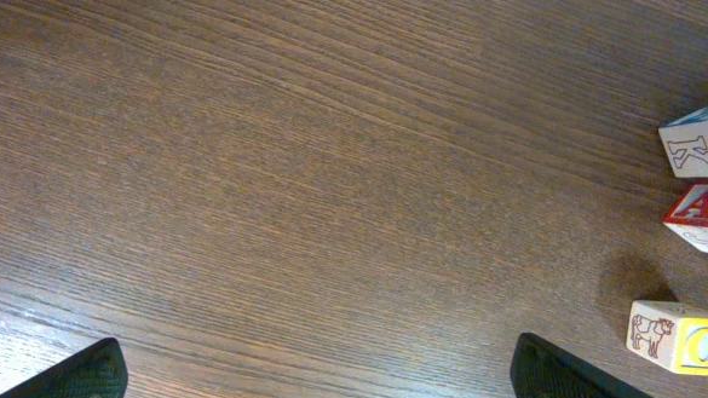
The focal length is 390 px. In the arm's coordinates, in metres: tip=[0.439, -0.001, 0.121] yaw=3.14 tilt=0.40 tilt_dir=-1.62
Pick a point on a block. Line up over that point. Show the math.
Block: at (666, 324)
Going straight down, the gripper lands at: (315, 264)
Error right in the image: about 0.187 m
Error up in the image: about -0.028 m
Image right, in the arm's axes = (cos(yaw), sin(yaw)) = (cos(3.14), sin(3.14)) = (-1.000, 0.002)
Image up, in the arm's axes = (-sin(yaw), cos(yaw)) = (-0.002, -1.000)
Move = error right * image right + error up * image up = 0.187 * (-1.000, 0.002) + (-0.028) * (-0.002, -1.000) = (-0.187, 0.028) m
Target = tip + move = (0.439, -0.001) + (-0.187, 0.028) = (0.252, 0.027) m
Length of the move = sqrt((-0.187)^2 + 0.028^2) = 0.189 m
Lined up already (within 0.02 m)? 0.189 >= 0.02, so no
